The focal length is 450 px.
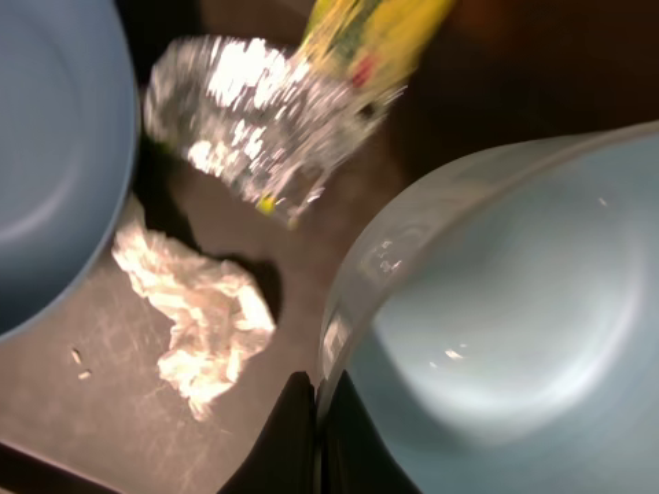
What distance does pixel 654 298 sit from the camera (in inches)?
5.32

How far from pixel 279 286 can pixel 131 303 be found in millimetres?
76

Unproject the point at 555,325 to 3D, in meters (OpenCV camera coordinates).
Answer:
(0.070, 0.025, 0.142)

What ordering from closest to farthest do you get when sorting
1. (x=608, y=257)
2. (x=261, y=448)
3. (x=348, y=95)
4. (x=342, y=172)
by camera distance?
(x=261, y=448)
(x=608, y=257)
(x=348, y=95)
(x=342, y=172)

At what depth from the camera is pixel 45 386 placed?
0.741 ft

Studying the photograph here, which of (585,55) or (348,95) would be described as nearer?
(348,95)

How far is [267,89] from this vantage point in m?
0.197

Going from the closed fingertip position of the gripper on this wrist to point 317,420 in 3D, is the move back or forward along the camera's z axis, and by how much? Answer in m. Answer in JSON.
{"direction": "back", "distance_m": 0.021}

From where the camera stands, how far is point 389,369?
14.0cm

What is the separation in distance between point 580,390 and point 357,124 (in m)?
0.137

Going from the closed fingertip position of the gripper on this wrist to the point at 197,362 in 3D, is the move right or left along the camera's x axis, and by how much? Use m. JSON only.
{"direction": "left", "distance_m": 0.054}

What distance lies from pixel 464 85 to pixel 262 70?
0.096 metres

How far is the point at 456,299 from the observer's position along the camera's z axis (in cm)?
13.8

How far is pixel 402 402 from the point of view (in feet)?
0.462

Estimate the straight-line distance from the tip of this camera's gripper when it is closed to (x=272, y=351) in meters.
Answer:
0.140

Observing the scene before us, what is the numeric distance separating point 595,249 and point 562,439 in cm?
6.2

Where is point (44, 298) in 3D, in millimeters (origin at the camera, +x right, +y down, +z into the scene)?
(-121, 22, 182)

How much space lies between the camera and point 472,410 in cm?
14.8

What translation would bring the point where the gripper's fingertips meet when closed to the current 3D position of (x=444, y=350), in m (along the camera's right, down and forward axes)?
(0.041, -0.002, 0.048)

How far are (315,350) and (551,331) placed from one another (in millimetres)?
121

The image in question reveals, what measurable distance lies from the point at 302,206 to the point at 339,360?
0.139 metres

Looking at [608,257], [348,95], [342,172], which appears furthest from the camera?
[342,172]

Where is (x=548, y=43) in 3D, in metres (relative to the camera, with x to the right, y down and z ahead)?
(0.104, -0.097, 0.216)

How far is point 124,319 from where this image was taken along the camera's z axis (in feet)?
0.731

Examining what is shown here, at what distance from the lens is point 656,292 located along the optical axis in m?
0.134

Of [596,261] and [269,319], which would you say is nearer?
[596,261]
